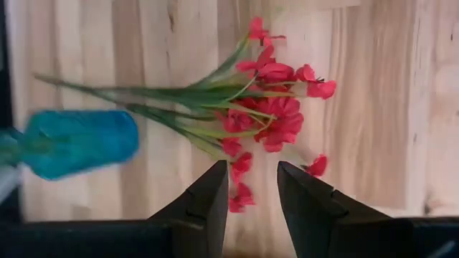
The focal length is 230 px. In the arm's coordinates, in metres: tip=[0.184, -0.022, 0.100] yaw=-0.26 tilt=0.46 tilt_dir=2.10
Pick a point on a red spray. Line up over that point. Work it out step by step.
Red spray: pixel (269, 115)
Spot straight below the gripper: (283, 146)
Offset right in the picture ≈ -0.011 m
Offset up in the picture ≈ 0.026 m
Picture right, in the arm's axes = (cos(yaw), sin(yaw)) = (cos(-0.26), sin(-0.26)) = (0.966, -0.257)
Picture up, in the arm's axes = (-sin(yaw), cos(yaw)) = (0.257, 0.966)
Move = offset right × picture right + offset up × picture up = -0.011 × (0.966, -0.257) + 0.026 × (0.257, 0.966) = (-0.004, 0.028) m
Goal = tip + move = (0.184, -0.022) + (-0.004, 0.028) = (0.180, 0.006) m
Length of the move = √((-0.004)² + 0.028²) = 0.028 m
Lined up to begin with (within 0.02 m)? 0.028 ≥ 0.02, so no
